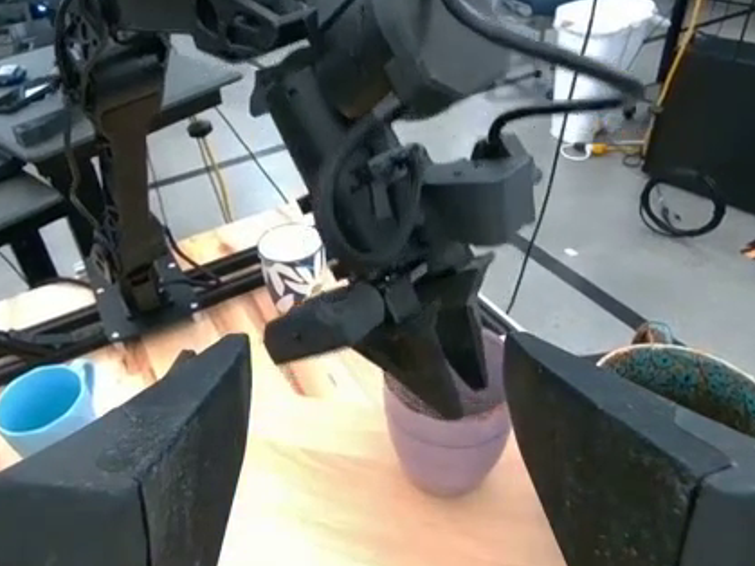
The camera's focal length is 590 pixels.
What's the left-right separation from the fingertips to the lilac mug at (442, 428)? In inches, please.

Right by 2.2 inches

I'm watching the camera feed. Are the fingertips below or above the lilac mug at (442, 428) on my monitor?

Above

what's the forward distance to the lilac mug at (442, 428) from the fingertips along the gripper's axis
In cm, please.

19.0 centimeters

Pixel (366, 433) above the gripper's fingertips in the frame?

No

